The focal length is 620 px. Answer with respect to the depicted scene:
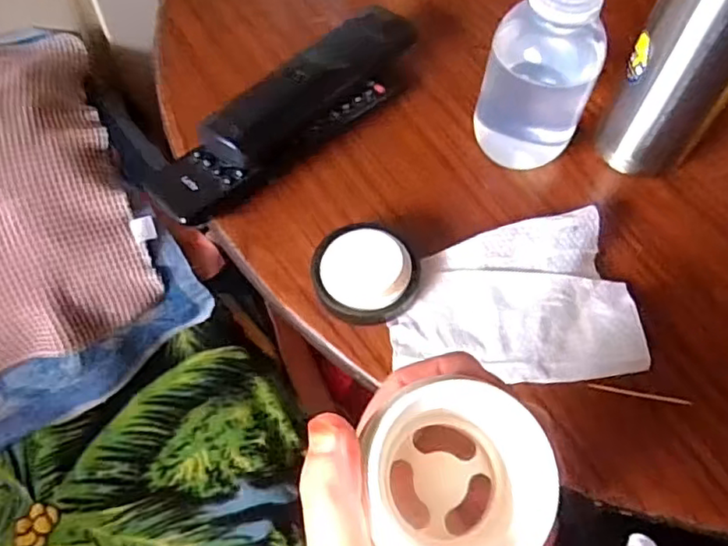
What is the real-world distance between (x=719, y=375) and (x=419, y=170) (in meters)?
0.226

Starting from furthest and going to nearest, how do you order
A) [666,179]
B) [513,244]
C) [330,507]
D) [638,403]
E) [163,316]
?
[163,316] > [666,179] > [513,244] > [638,403] > [330,507]

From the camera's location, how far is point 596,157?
0.449m

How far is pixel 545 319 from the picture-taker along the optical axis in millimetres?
372

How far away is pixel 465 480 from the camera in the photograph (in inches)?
8.72

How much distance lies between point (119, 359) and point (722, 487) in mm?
522

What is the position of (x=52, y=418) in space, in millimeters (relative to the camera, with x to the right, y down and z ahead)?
(-305, 142, 604)

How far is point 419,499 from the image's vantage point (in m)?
0.217

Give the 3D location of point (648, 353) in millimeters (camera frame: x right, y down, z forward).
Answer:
(163, 46, 353)

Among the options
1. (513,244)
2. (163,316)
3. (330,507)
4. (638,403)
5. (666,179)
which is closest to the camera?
(330,507)

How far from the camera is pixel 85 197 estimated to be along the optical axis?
0.572 metres

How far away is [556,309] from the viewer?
1.228 ft

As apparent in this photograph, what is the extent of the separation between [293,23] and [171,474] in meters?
0.427

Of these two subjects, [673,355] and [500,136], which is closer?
[673,355]

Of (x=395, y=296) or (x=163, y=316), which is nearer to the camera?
(x=395, y=296)

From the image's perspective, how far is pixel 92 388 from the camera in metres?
0.610

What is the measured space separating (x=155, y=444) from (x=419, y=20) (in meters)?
0.463

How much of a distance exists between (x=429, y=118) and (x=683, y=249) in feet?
0.653

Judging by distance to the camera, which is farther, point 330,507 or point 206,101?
point 206,101

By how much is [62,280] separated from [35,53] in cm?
24.9

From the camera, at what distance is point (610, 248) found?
407 mm

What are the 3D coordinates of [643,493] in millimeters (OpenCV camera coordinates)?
(147, 116, 325)

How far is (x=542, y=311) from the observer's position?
373 mm
